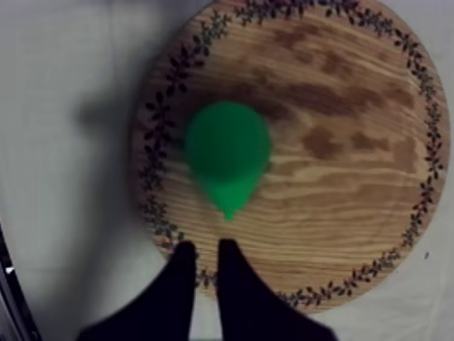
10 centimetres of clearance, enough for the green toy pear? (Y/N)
Y.
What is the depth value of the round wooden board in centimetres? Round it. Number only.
30
